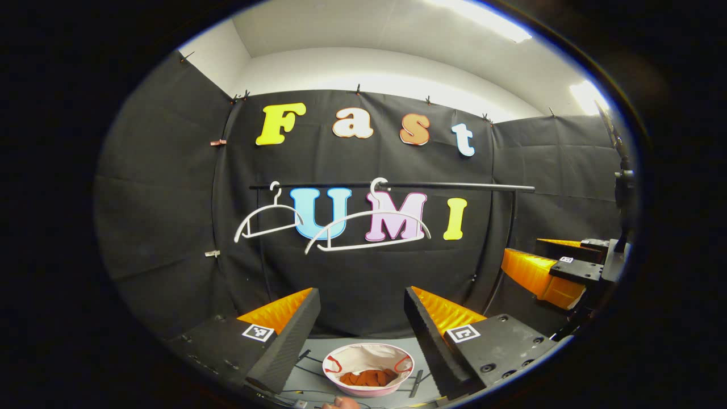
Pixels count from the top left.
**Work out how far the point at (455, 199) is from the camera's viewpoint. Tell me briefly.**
105.3 centimeters.

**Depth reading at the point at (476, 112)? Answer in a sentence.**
The point at (476, 112) sits about 112.5 centimeters away.

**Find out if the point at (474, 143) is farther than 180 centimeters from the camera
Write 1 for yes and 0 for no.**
0

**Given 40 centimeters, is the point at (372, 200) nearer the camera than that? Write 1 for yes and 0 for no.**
0

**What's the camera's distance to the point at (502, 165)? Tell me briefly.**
Roughly 102.7 centimeters from the viewpoint.

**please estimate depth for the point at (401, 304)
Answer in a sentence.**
It's roughly 102.1 centimeters from the lens.

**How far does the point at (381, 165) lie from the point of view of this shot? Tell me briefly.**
Estimated at 101.2 centimeters.

